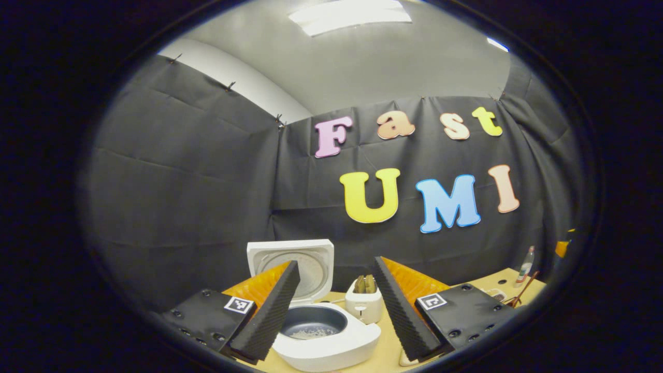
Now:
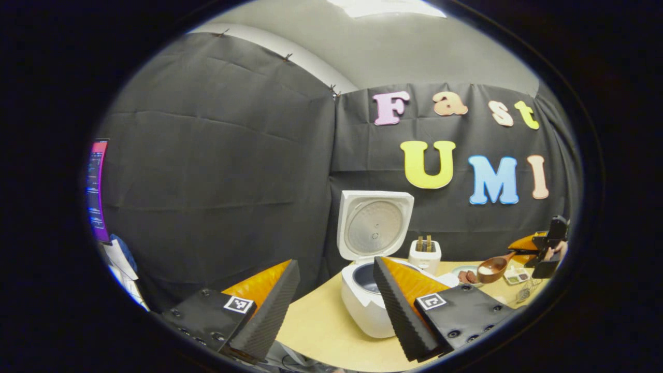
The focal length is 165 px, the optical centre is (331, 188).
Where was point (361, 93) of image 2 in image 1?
[305, 122]
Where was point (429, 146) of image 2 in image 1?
[371, 177]
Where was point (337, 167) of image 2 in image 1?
[278, 205]
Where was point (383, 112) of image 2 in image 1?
[324, 142]
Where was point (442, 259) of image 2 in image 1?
hidden
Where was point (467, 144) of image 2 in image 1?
[415, 168]
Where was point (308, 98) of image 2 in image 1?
[249, 132]
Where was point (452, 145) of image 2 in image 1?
[397, 172]
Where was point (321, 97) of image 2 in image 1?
[264, 129]
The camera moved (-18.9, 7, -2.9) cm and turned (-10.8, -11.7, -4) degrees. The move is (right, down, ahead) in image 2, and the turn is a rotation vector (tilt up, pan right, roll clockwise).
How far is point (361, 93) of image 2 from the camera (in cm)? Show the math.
Same point in image 1: (305, 122)
Lens distortion: too large to triangulate
Depth ≈ 126.8 cm
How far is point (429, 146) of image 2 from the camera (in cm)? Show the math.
Same point in image 1: (371, 177)
Lens distortion: too large to triangulate
Depth ≈ 88.0 cm
